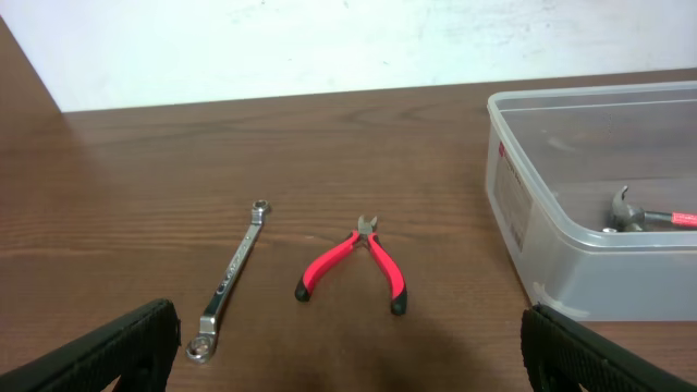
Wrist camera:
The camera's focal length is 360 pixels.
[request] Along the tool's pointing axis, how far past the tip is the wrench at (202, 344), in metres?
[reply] 0.111 metres
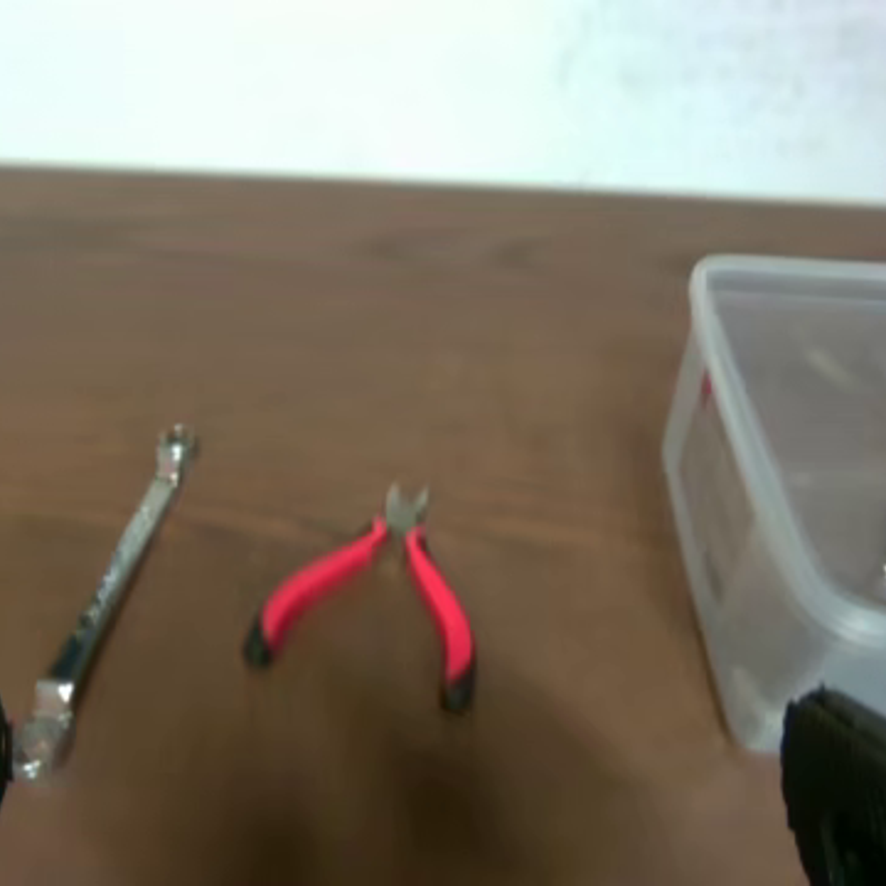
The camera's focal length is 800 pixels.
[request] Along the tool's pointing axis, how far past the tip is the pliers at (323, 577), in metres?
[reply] 0.196 metres
